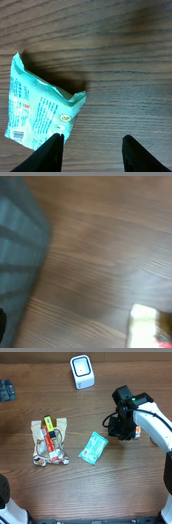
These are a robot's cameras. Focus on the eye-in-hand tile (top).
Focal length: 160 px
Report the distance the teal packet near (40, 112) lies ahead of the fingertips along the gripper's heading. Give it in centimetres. 5.4
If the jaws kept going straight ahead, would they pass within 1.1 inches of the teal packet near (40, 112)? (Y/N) N.
